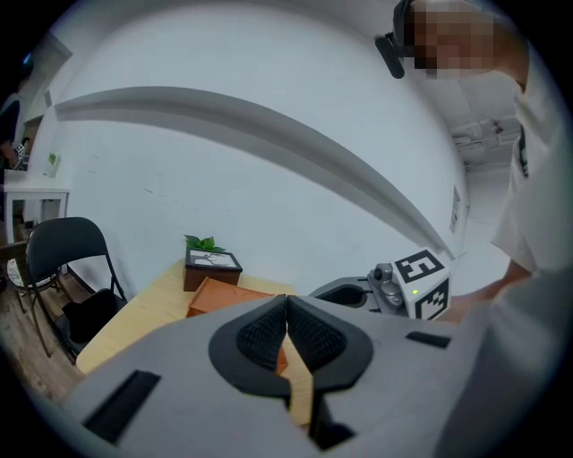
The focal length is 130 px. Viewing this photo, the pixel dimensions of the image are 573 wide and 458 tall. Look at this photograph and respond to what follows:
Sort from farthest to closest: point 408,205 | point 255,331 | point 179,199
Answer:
1. point 408,205
2. point 179,199
3. point 255,331

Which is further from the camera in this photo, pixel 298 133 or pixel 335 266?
pixel 335 266

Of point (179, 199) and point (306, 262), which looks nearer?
point (179, 199)

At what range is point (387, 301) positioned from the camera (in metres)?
0.134

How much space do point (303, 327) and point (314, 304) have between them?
1.8 cm

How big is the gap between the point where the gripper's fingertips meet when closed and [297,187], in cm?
65.1

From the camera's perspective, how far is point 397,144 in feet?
2.059

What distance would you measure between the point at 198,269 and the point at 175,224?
35.8 cm

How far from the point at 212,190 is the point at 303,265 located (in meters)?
0.632

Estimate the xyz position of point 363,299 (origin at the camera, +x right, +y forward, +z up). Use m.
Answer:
(0.104, 0.156, -0.095)

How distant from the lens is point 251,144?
0.614m

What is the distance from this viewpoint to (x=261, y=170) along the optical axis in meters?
0.645

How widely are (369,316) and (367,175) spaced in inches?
33.21

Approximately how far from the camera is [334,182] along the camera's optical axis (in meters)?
0.744

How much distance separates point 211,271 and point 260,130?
708 millimetres

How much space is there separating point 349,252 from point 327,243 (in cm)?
19.1

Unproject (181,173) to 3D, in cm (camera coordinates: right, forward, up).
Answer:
(-53.3, 55.4, 27.9)

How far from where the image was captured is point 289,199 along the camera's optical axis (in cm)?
69.6

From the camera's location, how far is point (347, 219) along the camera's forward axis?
0.795 metres

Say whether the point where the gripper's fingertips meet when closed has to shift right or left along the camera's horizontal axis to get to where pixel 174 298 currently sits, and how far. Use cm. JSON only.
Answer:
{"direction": "left", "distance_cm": 37.8}

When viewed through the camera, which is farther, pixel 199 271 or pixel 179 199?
pixel 179 199

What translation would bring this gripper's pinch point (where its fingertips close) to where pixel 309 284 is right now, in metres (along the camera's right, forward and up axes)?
(0.132, 0.683, -0.294)

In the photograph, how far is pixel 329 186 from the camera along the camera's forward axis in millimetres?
741

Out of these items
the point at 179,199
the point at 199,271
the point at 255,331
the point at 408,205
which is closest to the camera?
the point at 255,331

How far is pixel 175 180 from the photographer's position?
0.551 m

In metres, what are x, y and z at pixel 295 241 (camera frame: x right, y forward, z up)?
(0.050, 0.734, -0.072)

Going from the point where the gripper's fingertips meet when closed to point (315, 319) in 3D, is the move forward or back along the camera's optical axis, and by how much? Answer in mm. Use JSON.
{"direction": "back", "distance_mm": 39}
